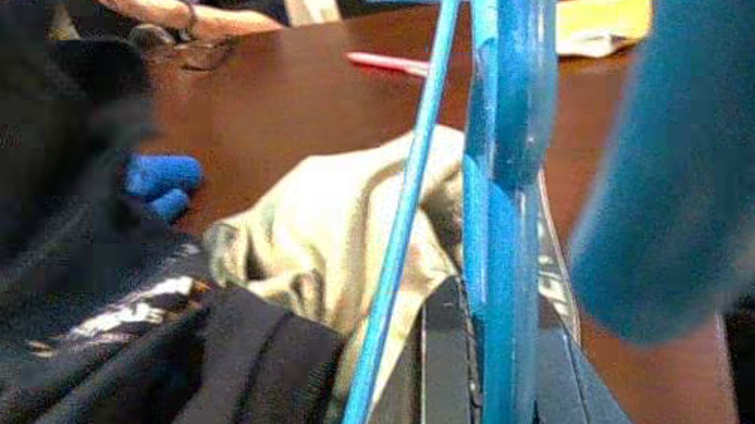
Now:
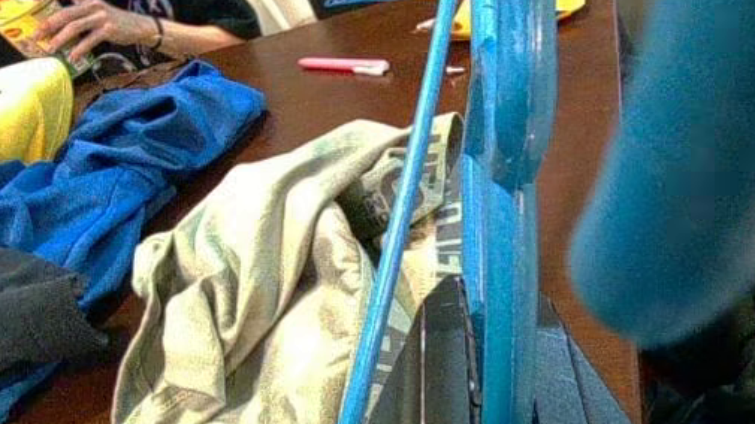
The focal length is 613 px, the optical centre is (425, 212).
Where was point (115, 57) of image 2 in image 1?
[155, 29]
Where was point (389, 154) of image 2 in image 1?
hidden
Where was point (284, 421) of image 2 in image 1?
out of view
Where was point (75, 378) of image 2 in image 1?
hidden
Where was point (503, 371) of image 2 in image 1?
on the gripper
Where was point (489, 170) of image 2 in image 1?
on the gripper
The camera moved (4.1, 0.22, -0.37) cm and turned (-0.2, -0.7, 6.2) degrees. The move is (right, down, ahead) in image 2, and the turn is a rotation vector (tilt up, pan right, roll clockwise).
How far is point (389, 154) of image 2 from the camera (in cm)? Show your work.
Same point in image 1: hidden, so can't triangulate
Estimated depth ≈ 28.4 cm
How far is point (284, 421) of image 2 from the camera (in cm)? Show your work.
Same point in image 1: out of view, so can't triangulate
Estimated depth ≈ 20.4 cm
